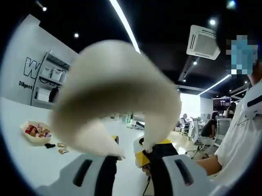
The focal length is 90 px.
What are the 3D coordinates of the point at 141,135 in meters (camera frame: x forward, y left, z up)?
(0.744, -0.079, -0.348)

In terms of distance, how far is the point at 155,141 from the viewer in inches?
3.12

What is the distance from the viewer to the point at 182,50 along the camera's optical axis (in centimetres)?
208.4

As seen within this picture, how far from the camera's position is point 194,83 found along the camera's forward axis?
4.000 meters

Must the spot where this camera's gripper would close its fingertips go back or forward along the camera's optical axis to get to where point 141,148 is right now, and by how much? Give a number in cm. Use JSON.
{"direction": "forward", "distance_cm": 6.9}

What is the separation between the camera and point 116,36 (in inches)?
81.19

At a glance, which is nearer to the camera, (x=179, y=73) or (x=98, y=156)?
(x=98, y=156)

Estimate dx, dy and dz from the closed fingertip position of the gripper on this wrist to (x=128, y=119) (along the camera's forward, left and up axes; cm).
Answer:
(124.7, 6.4, -29.4)

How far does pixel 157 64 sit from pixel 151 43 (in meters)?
1.276

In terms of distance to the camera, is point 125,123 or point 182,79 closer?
point 125,123

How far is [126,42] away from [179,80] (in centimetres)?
360.9

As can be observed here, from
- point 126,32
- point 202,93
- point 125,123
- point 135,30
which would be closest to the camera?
point 125,123

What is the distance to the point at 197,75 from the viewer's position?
3172 mm

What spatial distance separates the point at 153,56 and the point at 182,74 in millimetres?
1792

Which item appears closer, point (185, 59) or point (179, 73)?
point (185, 59)

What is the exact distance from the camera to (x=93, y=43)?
2.316 meters

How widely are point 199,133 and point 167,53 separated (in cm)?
264.7

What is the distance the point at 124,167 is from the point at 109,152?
0.261 meters

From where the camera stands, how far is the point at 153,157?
0.061 m

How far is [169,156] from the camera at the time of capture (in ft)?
0.181

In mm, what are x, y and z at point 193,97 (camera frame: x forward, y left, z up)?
(4888, -4208, 59)

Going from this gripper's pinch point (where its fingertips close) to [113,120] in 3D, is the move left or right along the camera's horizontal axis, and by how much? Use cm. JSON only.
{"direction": "left", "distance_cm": 30.2}

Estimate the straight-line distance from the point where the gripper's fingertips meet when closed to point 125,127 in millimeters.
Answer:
930

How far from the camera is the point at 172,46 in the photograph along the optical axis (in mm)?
2065

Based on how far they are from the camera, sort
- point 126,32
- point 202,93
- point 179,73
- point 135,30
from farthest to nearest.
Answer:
point 202,93 → point 179,73 → point 135,30 → point 126,32

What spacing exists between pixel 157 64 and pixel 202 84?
10.153 ft

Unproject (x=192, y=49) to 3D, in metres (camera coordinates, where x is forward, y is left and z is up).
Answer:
(1.450, -1.411, 1.150)
